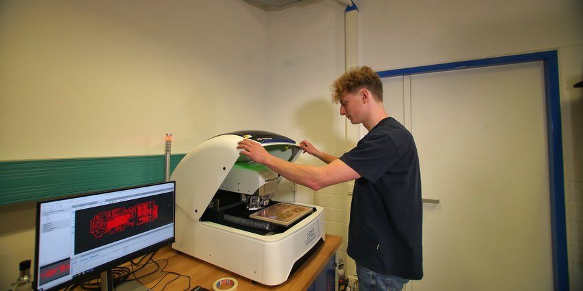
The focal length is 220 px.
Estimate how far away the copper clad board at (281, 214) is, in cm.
115.5
